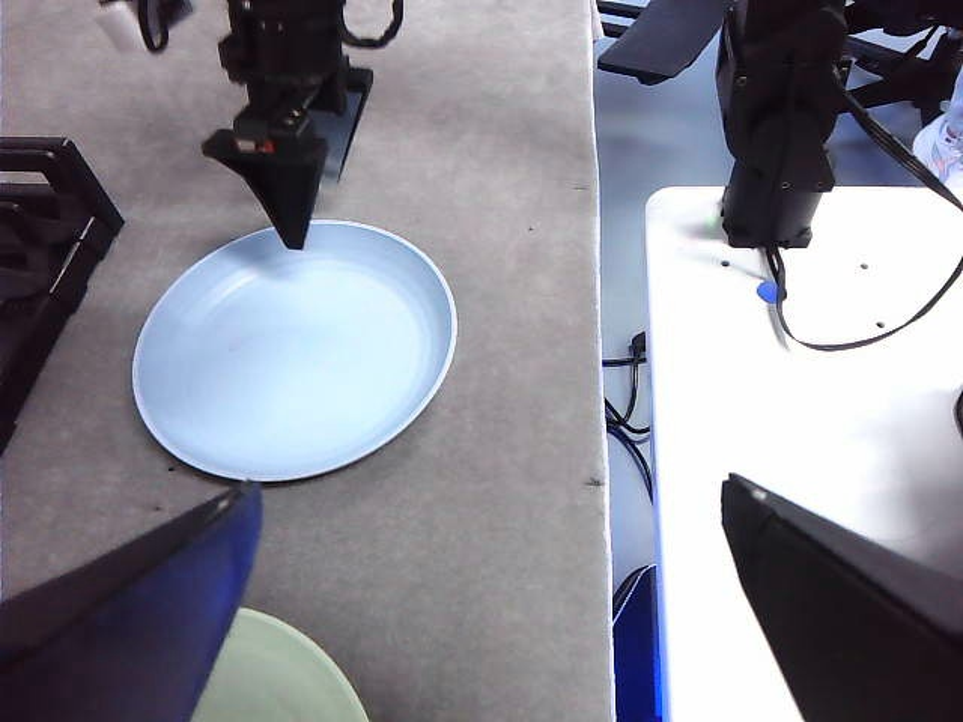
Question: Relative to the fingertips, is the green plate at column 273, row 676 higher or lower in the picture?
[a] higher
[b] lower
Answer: [b] lower

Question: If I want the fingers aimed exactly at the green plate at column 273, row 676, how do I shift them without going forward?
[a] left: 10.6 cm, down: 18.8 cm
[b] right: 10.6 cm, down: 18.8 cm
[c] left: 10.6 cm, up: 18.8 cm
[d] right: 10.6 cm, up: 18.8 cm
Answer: [a] left: 10.6 cm, down: 18.8 cm

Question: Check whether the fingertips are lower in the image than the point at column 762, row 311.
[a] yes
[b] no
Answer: [a] yes

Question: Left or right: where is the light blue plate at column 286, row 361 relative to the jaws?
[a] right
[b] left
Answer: [b] left

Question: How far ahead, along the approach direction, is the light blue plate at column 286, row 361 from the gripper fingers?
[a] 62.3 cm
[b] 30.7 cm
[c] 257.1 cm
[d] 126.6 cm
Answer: [b] 30.7 cm

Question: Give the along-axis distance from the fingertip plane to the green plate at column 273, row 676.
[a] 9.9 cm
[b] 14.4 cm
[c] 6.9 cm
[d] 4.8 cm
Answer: [b] 14.4 cm

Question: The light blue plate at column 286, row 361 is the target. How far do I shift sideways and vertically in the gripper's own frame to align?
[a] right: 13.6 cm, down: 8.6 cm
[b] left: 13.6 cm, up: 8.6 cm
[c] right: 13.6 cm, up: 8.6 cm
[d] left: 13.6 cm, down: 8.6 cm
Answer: [d] left: 13.6 cm, down: 8.6 cm

